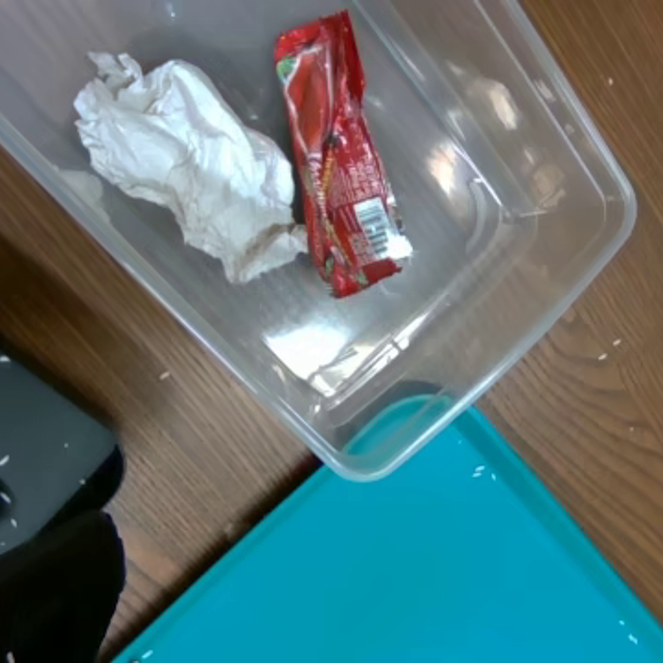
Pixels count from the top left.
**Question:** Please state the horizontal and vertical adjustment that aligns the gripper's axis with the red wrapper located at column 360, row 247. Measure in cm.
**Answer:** Left 2.6 cm / down 2.7 cm.

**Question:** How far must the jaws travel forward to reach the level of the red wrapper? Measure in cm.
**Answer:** 23.3 cm.

